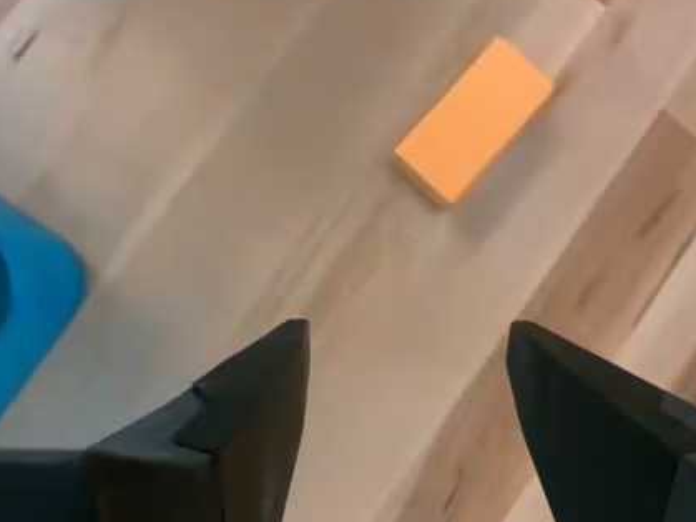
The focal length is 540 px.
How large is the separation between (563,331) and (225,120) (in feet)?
0.508

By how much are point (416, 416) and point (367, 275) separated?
5.7 centimetres

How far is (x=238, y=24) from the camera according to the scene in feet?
0.665

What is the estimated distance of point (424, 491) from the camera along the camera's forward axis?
207mm

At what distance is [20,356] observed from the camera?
0.545 feet

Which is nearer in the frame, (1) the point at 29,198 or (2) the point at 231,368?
(2) the point at 231,368

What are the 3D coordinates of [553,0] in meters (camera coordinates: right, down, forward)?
(0.083, -0.105, 0.211)

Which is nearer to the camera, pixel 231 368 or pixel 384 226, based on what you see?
pixel 231 368

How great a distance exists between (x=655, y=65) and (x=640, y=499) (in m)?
0.206

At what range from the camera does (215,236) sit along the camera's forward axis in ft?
0.662

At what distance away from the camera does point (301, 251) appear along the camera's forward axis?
20.4 cm

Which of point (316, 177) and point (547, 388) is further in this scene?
point (316, 177)

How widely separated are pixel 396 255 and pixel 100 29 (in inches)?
5.43

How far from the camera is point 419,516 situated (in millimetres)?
207

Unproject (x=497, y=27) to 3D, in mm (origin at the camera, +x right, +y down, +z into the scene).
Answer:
(59, -93, 209)

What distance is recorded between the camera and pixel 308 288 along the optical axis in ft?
0.669

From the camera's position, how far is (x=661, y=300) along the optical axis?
0.701 feet

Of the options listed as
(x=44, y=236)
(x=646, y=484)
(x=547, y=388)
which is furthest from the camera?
(x=44, y=236)

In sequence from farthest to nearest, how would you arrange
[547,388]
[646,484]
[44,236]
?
[44,236] > [547,388] > [646,484]

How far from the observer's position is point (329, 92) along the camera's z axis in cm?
20.5

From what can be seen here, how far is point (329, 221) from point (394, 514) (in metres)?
0.115

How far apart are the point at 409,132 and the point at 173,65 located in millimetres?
92

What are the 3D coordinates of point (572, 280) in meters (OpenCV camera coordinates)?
(0.090, 0.008, 0.211)
